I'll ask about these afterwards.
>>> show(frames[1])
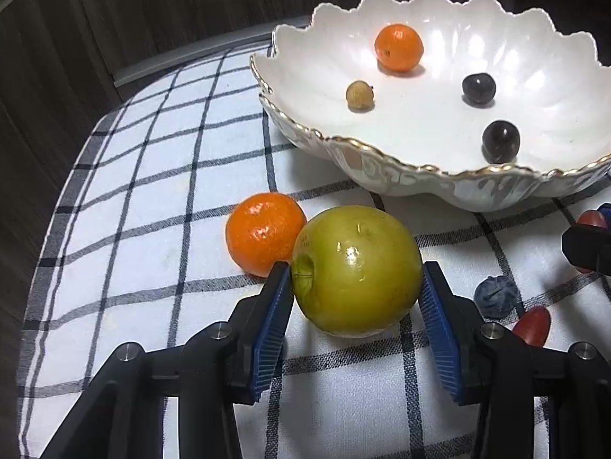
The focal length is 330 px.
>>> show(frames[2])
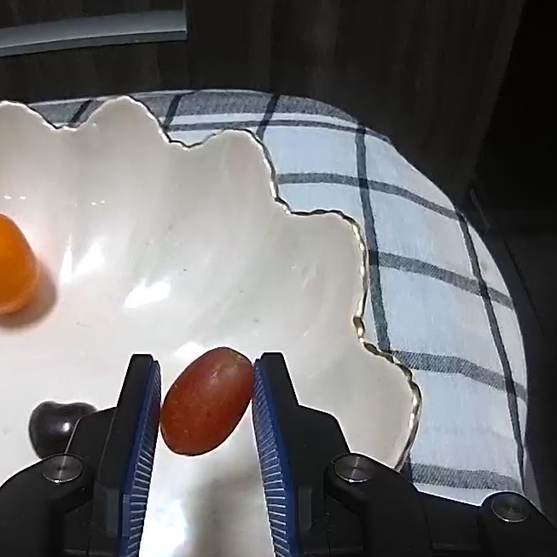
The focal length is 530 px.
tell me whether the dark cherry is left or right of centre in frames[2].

left

